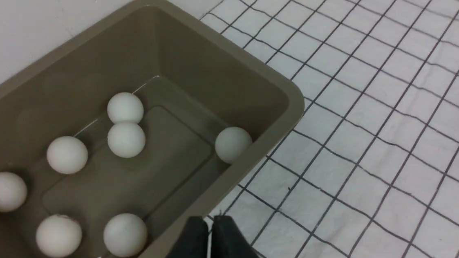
1. Looking at this photo, is the box or the table tennis ball at [125, 235] farther from where the picture was taken?
the box
2. the table tennis ball at [125, 235], width
4.0cm
3. What is the Euclidean distance between the table tennis ball at [125, 235] and the box at [148, 53]?
22.5cm
